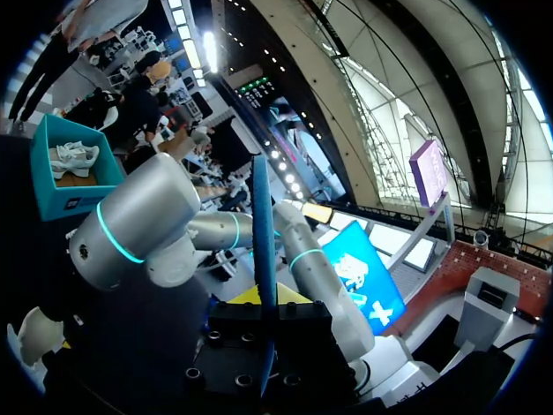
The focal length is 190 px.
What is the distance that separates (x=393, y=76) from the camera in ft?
10.831

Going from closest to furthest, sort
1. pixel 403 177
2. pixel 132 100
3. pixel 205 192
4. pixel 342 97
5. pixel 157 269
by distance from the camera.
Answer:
pixel 157 269
pixel 132 100
pixel 205 192
pixel 403 177
pixel 342 97

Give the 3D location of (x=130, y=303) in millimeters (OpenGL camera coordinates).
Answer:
(-456, -296, -390)

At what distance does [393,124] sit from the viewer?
4418mm

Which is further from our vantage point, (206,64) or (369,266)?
(206,64)

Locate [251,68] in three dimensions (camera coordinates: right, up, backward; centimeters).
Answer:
(-93.7, 549.2, -583.3)

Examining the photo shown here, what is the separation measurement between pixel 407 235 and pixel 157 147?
4039mm

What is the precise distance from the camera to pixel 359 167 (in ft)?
19.504

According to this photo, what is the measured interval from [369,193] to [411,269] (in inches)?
181.36

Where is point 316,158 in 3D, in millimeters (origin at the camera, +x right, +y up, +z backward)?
(1471, 1815, -6657)

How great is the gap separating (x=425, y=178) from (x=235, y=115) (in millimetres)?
6507

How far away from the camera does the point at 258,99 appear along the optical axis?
625.4cm

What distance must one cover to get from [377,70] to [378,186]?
3967 millimetres

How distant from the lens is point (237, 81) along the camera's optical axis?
19.479ft

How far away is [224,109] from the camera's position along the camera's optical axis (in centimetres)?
613.8

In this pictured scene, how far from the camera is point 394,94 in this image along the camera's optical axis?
147.63 inches

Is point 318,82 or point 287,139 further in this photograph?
point 287,139

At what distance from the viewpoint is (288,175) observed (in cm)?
673.8

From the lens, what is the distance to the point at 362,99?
4.888 metres

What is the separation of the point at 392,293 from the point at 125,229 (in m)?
1.702

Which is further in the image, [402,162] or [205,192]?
[402,162]

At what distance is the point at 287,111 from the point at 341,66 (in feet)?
8.992

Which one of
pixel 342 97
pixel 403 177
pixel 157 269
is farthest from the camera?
pixel 342 97
